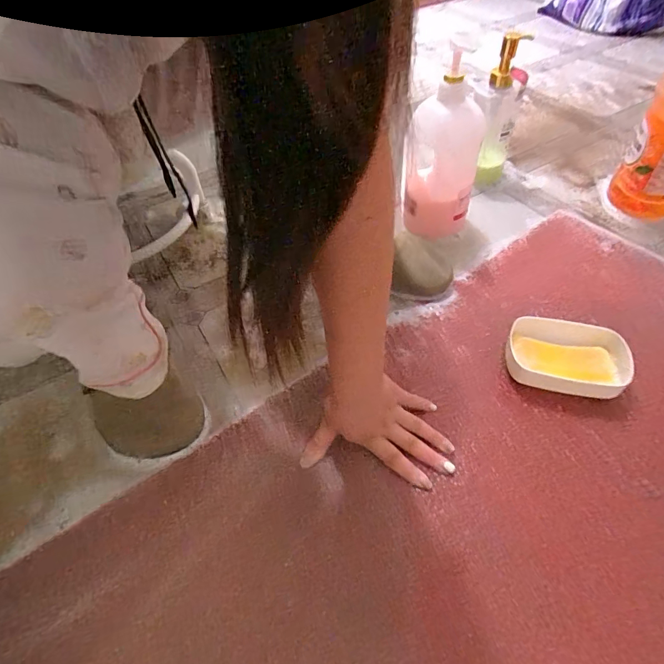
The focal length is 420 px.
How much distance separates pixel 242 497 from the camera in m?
0.411

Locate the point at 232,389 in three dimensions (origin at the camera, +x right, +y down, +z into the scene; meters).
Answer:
(-0.114, 0.067, 0.487)

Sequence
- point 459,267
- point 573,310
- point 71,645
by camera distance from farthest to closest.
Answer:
point 459,267 → point 573,310 → point 71,645

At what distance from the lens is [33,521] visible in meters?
0.403

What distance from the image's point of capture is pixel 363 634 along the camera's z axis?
342 millimetres

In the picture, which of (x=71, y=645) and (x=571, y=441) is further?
(x=571, y=441)

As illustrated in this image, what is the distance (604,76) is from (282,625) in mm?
1206

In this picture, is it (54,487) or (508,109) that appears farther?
(508,109)

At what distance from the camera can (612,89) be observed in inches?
34.79

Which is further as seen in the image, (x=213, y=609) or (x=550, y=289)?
(x=550, y=289)

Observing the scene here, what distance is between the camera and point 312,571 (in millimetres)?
373

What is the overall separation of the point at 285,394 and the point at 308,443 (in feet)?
0.214

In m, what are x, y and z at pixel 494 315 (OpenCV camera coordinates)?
(0.209, -0.020, 0.532)

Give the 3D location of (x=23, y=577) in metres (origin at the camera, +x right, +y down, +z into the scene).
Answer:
(-0.265, 0.212, 0.368)

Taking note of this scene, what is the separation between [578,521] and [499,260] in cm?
35.2

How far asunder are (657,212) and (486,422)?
51.8 centimetres

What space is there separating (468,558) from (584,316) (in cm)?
33.5

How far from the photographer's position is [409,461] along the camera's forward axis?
0.413 meters

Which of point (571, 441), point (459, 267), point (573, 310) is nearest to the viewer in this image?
point (571, 441)

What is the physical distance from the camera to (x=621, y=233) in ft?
2.019

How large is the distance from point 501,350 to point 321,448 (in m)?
0.246

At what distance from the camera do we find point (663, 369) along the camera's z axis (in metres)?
0.584

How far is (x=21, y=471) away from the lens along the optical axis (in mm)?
439
